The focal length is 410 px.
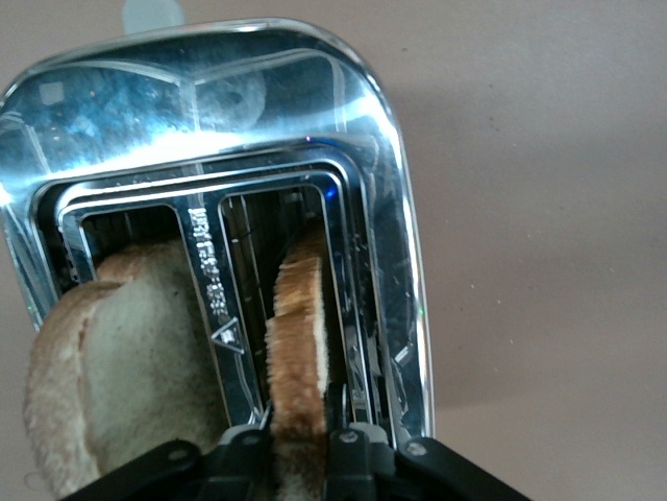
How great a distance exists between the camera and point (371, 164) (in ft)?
0.44

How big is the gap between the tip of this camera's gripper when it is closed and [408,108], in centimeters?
22.8

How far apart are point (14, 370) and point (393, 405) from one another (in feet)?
1.27

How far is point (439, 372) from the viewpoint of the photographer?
1.186 feet

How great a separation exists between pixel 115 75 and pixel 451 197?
251 millimetres

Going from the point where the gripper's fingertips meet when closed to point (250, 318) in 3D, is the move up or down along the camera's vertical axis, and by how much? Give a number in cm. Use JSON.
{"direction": "up", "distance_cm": 3.8}

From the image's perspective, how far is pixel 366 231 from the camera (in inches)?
5.52

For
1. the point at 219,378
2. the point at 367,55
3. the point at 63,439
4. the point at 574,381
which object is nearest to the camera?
the point at 63,439

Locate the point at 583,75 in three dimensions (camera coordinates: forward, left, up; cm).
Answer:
(29.2, -18.0, 13.1)

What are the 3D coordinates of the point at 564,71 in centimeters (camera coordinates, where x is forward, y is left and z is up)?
(29.2, -16.6, 13.4)

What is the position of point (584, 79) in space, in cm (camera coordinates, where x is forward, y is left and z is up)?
(29.3, -18.1, 12.8)

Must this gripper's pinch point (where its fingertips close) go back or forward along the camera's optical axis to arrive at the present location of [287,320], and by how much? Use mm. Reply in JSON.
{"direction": "back", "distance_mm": 37}

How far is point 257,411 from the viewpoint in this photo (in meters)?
0.16

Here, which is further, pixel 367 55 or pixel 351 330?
pixel 367 55

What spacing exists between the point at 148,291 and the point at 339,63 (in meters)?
0.10

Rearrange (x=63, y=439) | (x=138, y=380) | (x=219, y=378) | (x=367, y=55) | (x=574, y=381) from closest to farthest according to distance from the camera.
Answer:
(x=63, y=439), (x=138, y=380), (x=219, y=378), (x=367, y=55), (x=574, y=381)

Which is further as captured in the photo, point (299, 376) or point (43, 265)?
point (43, 265)

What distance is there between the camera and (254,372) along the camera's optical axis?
156 millimetres

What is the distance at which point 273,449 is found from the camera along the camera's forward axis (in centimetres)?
12.4

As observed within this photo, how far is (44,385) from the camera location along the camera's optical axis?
113 millimetres

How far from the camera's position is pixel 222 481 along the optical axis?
92mm

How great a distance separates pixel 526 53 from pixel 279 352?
285 mm

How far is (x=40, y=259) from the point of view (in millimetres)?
143

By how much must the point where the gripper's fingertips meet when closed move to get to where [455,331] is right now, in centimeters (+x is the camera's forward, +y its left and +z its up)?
(18.6, -11.4, -0.4)

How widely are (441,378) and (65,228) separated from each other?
0.32 meters

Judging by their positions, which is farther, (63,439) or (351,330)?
(351,330)

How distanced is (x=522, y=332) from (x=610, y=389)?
0.340 ft
